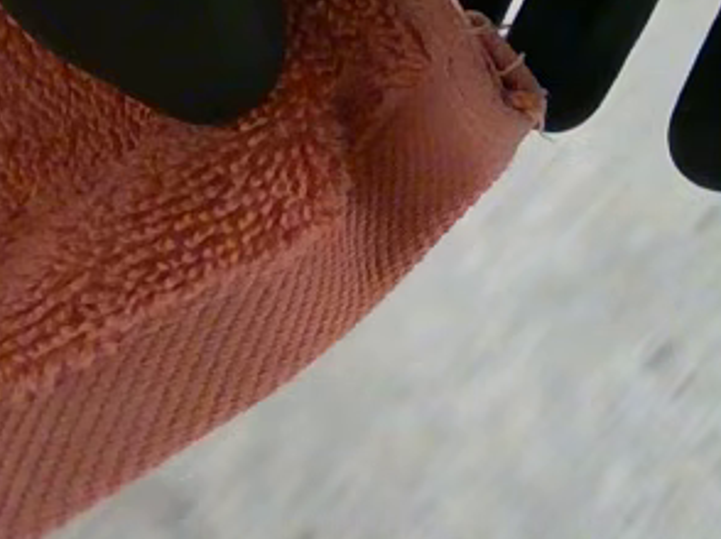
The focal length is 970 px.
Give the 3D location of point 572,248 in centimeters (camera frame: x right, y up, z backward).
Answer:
(14.1, 1.4, -63.7)

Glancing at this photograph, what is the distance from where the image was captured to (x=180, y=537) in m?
0.49

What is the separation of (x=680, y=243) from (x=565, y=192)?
89mm

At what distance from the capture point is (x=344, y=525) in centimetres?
51.8

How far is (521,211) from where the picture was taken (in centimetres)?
64.0

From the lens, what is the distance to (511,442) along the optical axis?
1.849 ft

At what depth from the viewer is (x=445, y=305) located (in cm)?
59.2

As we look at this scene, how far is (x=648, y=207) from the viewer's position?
67.0 cm

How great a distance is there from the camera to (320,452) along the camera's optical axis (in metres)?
0.53

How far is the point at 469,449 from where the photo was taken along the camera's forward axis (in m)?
0.56

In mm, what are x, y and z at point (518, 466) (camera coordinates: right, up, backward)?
(90, -111, -559)

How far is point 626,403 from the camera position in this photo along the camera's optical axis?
1.953 ft

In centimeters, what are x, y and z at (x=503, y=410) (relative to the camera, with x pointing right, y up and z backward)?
(8.4, -8.1, -57.1)

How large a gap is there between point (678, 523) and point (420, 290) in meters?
0.20
